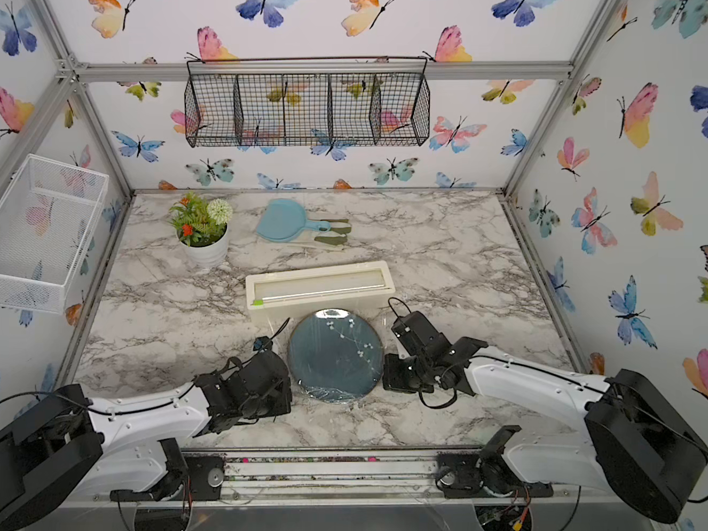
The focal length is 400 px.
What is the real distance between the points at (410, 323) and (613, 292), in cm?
50.7
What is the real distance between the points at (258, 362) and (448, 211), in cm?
77.8
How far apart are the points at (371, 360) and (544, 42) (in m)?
0.824
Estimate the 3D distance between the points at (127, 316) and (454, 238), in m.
0.882
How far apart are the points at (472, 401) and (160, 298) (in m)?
0.749
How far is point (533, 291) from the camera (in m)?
1.017
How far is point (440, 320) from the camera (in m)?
0.965
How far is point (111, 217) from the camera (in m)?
1.205
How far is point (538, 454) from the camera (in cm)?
57.9
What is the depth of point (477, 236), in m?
1.129
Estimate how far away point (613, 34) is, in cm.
85.7
